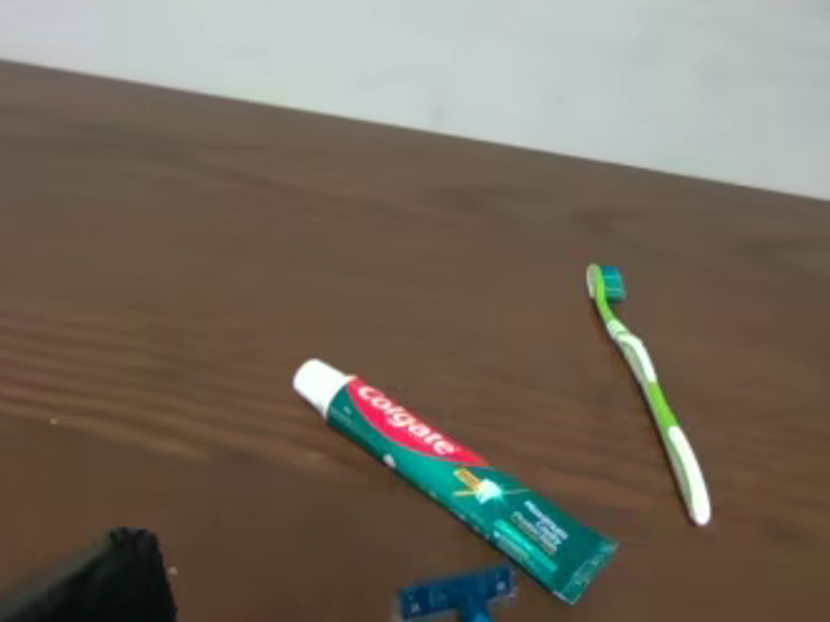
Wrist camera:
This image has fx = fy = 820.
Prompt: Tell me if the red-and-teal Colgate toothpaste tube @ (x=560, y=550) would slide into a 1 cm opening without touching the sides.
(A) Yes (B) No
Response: (B)

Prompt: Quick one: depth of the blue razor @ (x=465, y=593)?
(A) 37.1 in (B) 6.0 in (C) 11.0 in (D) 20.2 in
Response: (C)

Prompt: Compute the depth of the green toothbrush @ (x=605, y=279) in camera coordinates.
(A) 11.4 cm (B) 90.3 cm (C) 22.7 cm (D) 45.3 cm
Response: (D)

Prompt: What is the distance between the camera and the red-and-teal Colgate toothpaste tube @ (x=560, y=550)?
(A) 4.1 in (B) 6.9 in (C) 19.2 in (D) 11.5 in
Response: (D)

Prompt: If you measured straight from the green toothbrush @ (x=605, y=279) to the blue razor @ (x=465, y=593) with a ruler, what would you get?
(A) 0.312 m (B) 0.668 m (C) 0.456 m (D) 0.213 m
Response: (D)

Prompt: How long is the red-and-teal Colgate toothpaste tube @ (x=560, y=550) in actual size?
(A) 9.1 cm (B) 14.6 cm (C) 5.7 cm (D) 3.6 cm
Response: (B)

